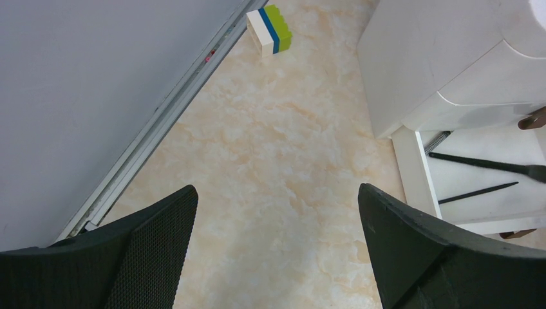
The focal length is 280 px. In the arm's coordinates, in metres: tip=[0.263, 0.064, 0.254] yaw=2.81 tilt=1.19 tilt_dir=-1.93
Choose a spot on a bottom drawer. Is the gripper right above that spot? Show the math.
Bottom drawer: at (508, 209)
Going straight down, the gripper lands at: (263, 223)
Error right in the picture ≈ 0.349 m
Error up in the picture ≈ 0.021 m
Picture right, in the arm's axes = (cos(yaw), sin(yaw)) = (cos(2.81), sin(2.81)) = (-0.946, 0.326)
Picture up, in the arm's axes = (-sin(yaw), cos(yaw)) = (-0.326, -0.946)
Move = error right × picture right + error up × picture up = 0.349 × (-0.946, 0.326) + 0.021 × (-0.326, -0.946) = (-0.337, 0.094) m
Target = tip + move = (0.263, 0.064) + (-0.337, 0.094) = (-0.074, 0.158) m
Length of the move = √((-0.337)² + 0.094²) = 0.350 m
Lined up (within 0.02 m)? 0.350 ≥ 0.02, so no
